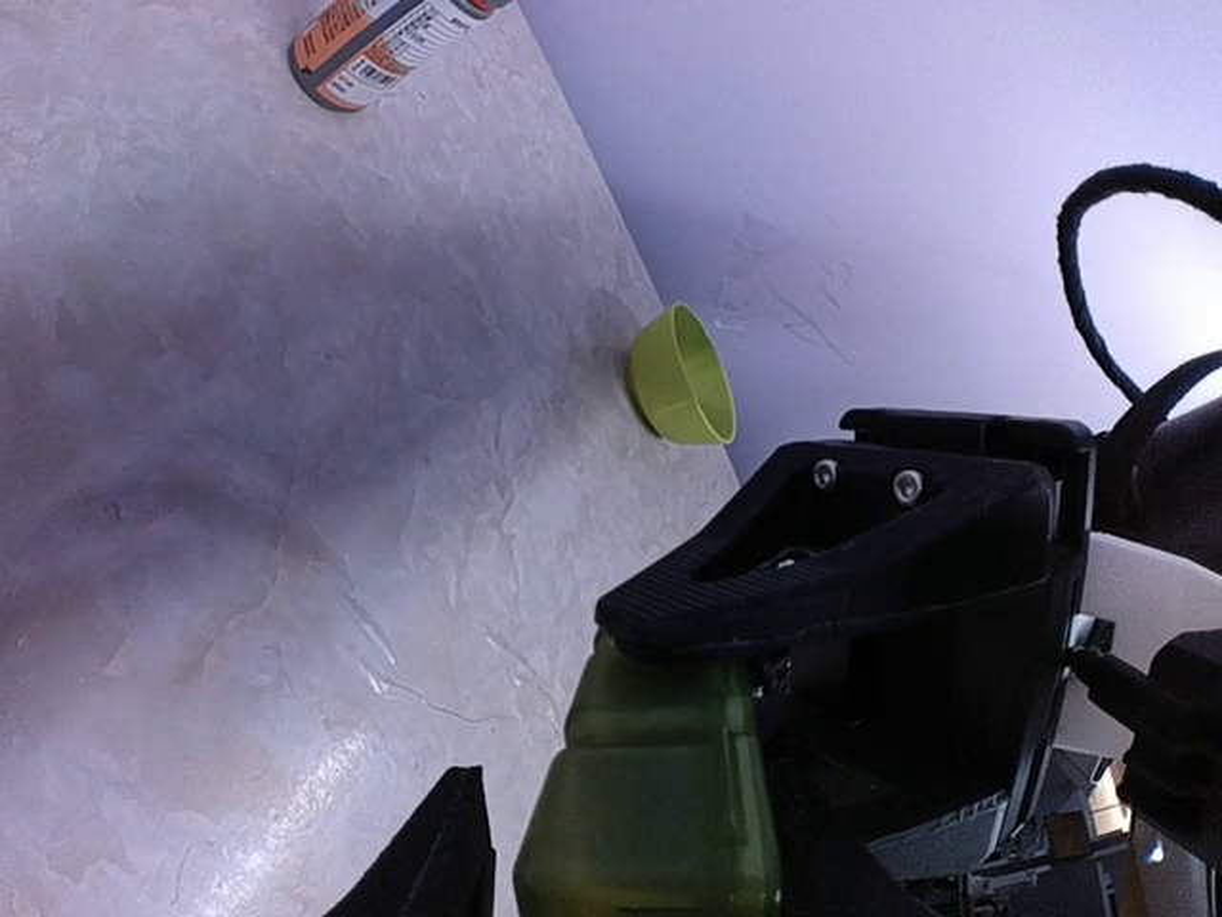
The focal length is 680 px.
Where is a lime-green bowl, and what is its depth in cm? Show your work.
Location: (682, 377)
Endpoints: (651, 320), (704, 443)
Span in the image = sqrt((704 - 651)^2 + (443 - 320)^2) = 134 px
Actual span: about 9.7 cm
Distance = focal length * actual span / span in the image = 680 * 9.7 / 134 = 49.2 cm
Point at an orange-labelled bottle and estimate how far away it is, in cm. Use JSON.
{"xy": [373, 35], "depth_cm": 23.9}
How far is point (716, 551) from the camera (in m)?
0.109
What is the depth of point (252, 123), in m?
0.228
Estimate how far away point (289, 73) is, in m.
0.253
